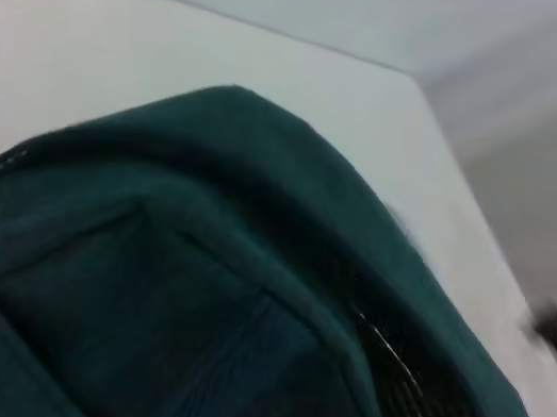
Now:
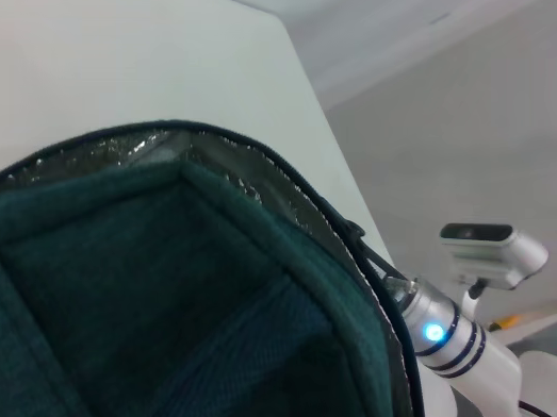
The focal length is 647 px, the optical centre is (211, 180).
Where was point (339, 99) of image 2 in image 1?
[468, 157]
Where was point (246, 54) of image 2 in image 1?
[383, 112]
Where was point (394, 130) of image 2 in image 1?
[529, 189]
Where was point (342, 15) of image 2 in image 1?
[476, 73]
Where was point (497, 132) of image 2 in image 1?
out of view
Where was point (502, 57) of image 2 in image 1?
out of view
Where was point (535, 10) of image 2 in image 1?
out of view
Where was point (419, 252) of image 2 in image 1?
out of view
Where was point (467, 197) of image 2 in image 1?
out of view
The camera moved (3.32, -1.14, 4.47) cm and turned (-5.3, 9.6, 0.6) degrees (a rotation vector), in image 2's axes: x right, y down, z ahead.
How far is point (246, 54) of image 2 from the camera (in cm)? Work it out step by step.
In image 1: (383, 112)
Lens distortion: small
With the camera's turn undone = (383, 112) rotated by (5.3, -9.6, -0.6) degrees = (271, 52)
Parallax in x = 271 − 246 = 25 px
Pixels from centre = 271 − 211 = 60 px
Depth = (focal length × move right − pixels from centre × move ahead) / parallax = (647 × 3.32 − 60 × 4.47) / 25 = (2148.04 − 268.2) / 25 = 1879.84 / 25 = 75.2 cm
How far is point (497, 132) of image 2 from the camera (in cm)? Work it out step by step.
In image 1: out of view, so can't triangulate
Depth ≈ 152.1 cm
